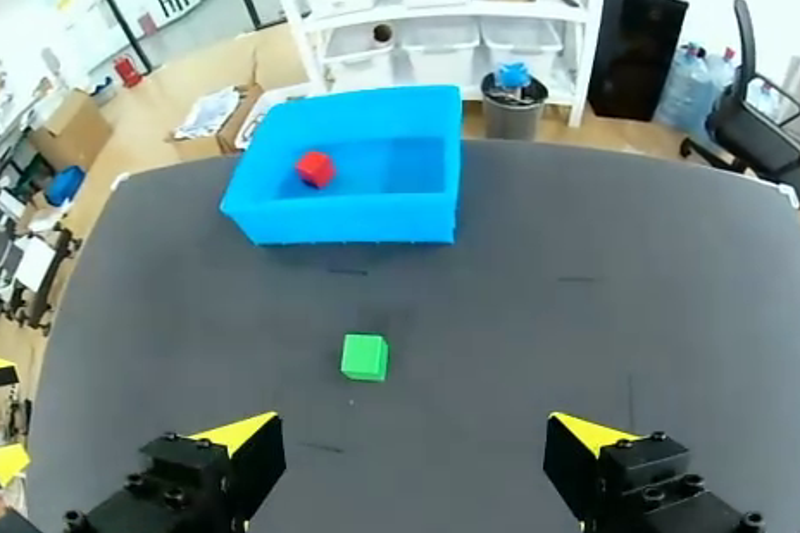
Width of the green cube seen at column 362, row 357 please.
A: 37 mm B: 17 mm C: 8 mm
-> A
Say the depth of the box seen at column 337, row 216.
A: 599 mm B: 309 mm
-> B
